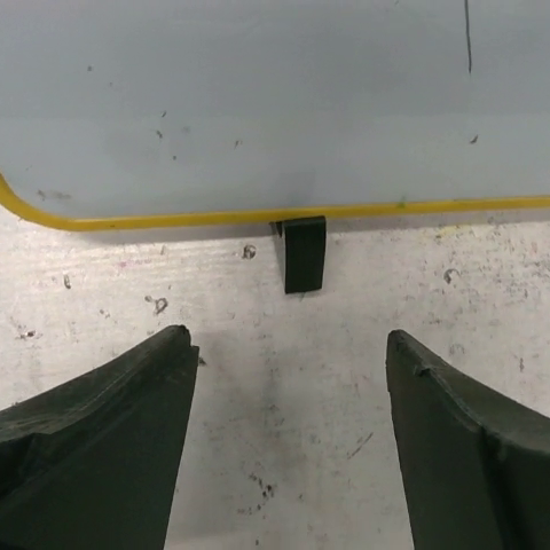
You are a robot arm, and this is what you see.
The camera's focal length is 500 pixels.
Question: Left or right: which way must the jaws travel to line up with the thin dark stroke @ (466, 40)?
1) left
2) right
Answer: 2) right

Question: How far must I translate sideways so my jaws align with the whiteboard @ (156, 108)?
1) left: 3.0 centimeters
2) right: 3.0 centimeters
Answer: 1) left: 3.0 centimeters

Question: The thin dark stroke @ (466, 40) — how far ahead of the fingertips along the approach axis?
1) 1.1 centimeters
2) 1.8 centimeters
3) 4.5 centimeters
4) 2.8 centimeters
Answer: 4) 2.8 centimeters

Question: Would the gripper still be short of the whiteboard after advancing 1 centimeter in the direction it points?
1) No
2) Yes
Answer: 2) Yes

